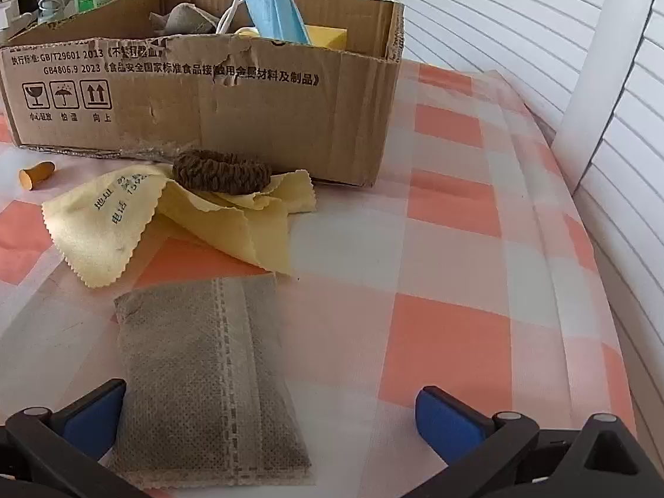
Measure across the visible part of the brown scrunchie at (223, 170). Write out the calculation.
Actual size ≈ 4.8 cm
Opposite edges: (172, 169), (271, 175)
Apparent size = √((271 - 172)² + (175 - 169)²) = 99 px
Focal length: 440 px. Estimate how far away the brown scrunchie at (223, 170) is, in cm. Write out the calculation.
Distance = focal length · actual size / apparent size = 440 · 4.8 / 99 = 21.3 cm
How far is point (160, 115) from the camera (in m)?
0.225
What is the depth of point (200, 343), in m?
0.149
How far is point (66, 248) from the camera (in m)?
0.194
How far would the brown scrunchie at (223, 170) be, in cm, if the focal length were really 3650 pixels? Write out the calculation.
Distance = focal length · actual size / apparent size = 3650 · 4.8 / 99 = 177.0 cm
